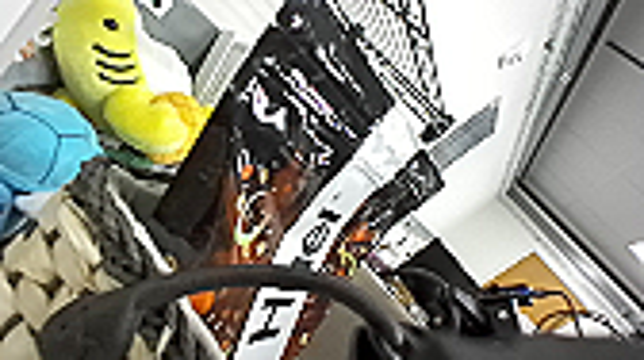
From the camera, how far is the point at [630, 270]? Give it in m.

3.180 metres

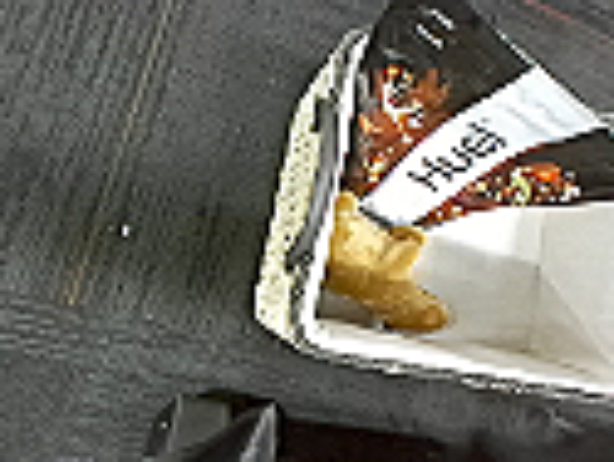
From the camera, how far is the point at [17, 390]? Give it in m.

0.445 metres

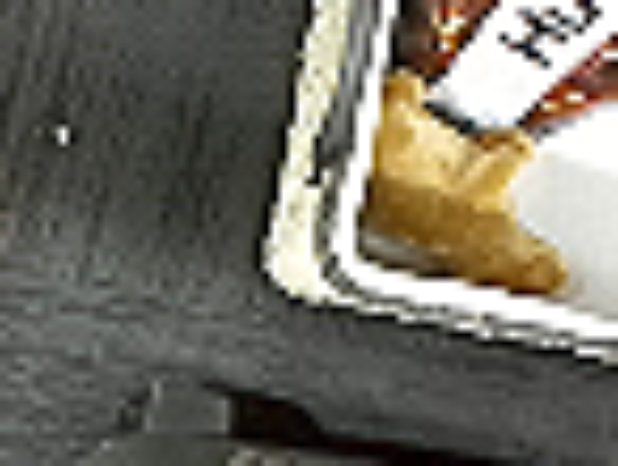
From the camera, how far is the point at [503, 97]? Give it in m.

0.516 metres

